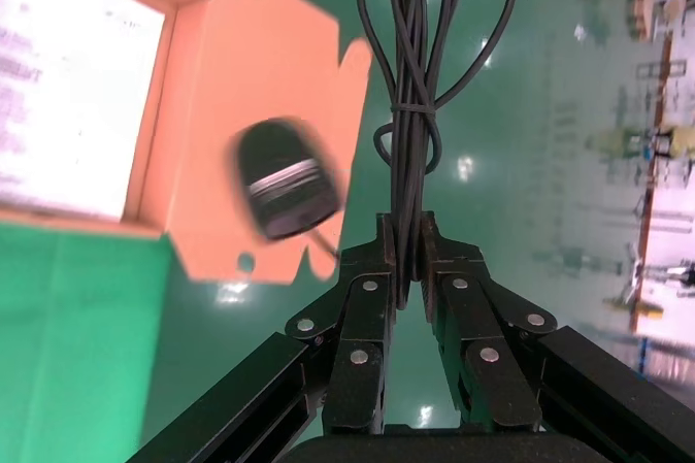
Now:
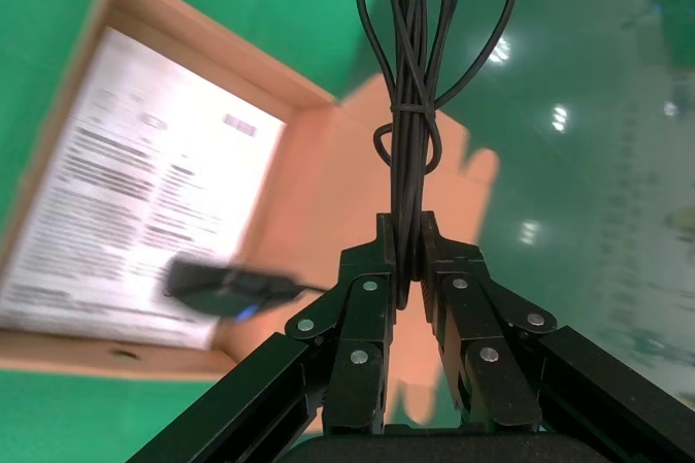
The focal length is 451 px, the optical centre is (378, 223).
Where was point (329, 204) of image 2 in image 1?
[214, 86]
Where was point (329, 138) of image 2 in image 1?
[206, 25]
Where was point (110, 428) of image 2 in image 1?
[40, 285]
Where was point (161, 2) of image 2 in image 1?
out of view
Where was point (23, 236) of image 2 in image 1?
out of view
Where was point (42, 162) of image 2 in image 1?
out of view
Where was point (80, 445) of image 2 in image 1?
[14, 298]
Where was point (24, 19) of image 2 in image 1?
out of view
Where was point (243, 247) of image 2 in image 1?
[143, 132]
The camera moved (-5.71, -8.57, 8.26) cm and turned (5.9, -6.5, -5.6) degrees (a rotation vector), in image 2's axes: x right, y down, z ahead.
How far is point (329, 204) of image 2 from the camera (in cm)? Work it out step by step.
Match in image 1: (214, 86)
Lens distortion: small
Corrected for the turn = (214, 86) rotated by (-5.9, 6.5, 5.6) degrees = (284, 127)
Disparity in y = 127 - 204 = -77 px
Pixels from centre = 127 - 223 = -96 px
Depth = (focal length * move down - pixels from centre * move ahead) / disparity = (451 * (-8.57) - (-96) * 8.26) / (-77) = (-3865.07 - (-792.96)) / (-77) = -3072.11 / (-77) = 39.9 cm
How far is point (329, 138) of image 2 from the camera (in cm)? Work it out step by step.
Match in image 1: (206, 25)
Lens distortion: small
Corrected for the turn = (206, 25) rotated by (-5.9, 6.5, 5.6) degrees = (284, 71)
Disparity in y = 71 - 138 = -67 px
Pixels from centre = 71 - 223 = -152 px
Depth = (focal length * move down - pixels from centre * move ahead) / disparity = (451 * (-8.57) - (-152) * 8.26) / (-67) = (-3865.07 - (-1255.52)) / (-67) = -2609.55 / (-67) = 38.9 cm
